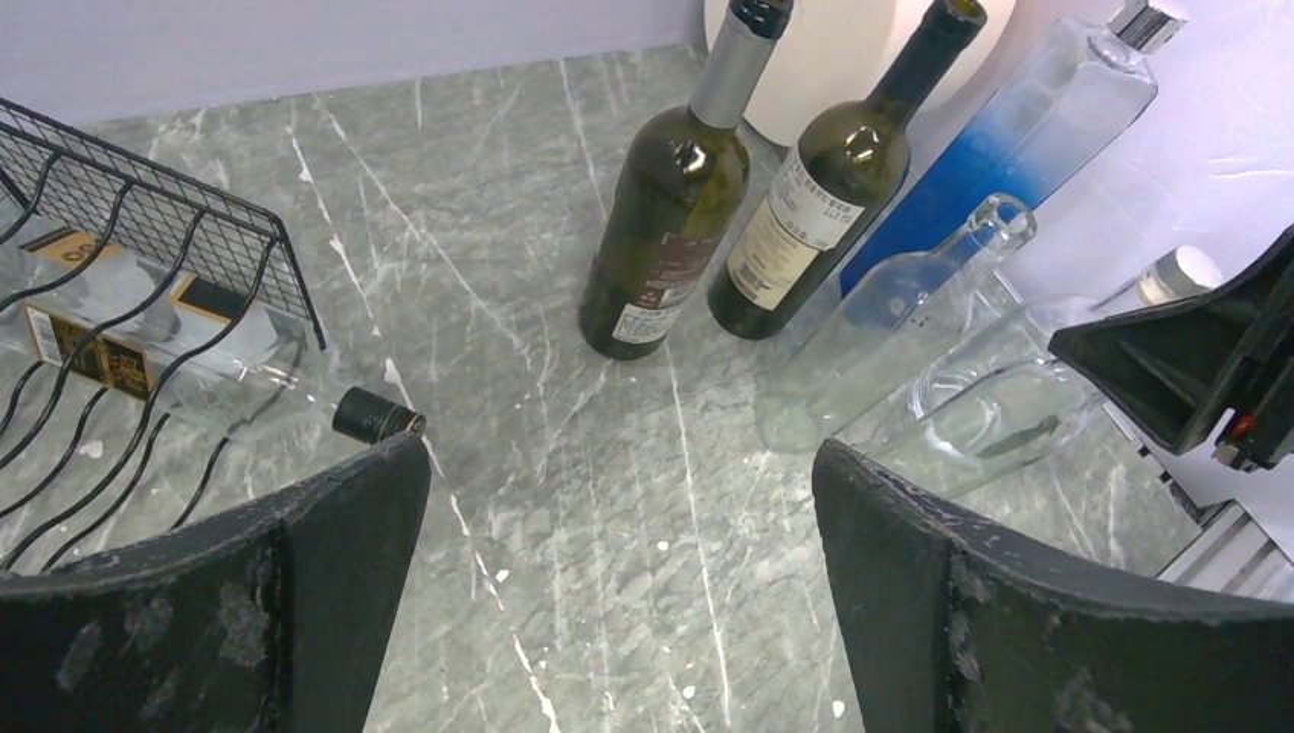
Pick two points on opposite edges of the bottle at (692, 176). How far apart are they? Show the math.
Real size ~ 7.2 cm
Endpoints: (628, 156), (744, 193)
Size in the image = sqrt((744 - 628)**2 + (193 - 156)**2) = 122 px
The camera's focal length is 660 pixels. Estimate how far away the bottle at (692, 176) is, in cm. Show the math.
Distance = focal length * real size / size in the image = 660 * 7.2 / 122 = 39.0 cm
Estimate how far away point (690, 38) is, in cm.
74.9
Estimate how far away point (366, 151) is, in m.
0.558
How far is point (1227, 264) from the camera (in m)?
0.579
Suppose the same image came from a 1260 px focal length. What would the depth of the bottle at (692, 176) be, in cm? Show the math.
Distance = focal length * real size / size in the image = 1260 * 7.2 / 122 = 74.4 cm
